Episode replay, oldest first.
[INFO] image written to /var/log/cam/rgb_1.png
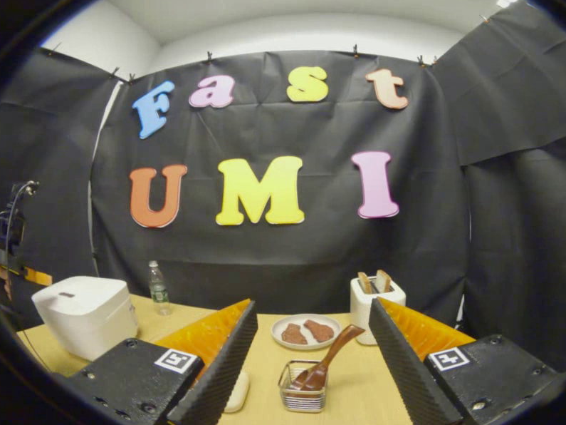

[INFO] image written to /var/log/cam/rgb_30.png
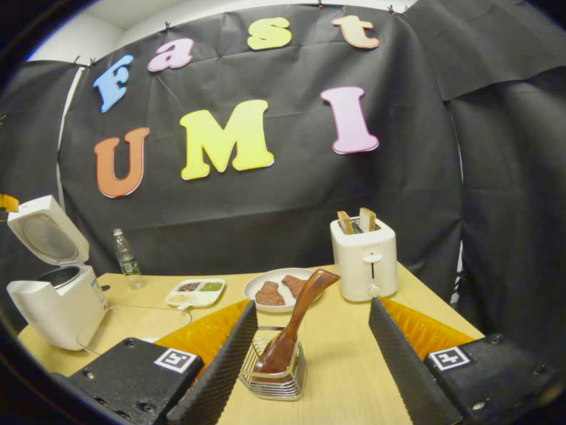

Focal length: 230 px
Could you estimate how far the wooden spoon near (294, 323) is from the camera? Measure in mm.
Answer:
245
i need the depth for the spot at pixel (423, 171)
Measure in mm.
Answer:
725
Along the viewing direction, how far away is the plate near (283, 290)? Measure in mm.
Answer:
543
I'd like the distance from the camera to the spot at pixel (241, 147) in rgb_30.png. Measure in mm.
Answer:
773
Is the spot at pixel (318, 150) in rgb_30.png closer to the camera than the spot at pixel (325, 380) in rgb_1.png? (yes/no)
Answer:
no
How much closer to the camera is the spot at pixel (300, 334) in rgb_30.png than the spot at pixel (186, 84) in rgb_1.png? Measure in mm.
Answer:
585
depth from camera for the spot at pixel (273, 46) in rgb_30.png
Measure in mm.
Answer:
727
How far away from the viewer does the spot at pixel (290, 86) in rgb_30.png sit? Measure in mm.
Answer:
746
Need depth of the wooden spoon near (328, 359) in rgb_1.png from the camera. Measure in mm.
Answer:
302
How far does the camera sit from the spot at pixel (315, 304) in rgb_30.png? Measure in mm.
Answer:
464
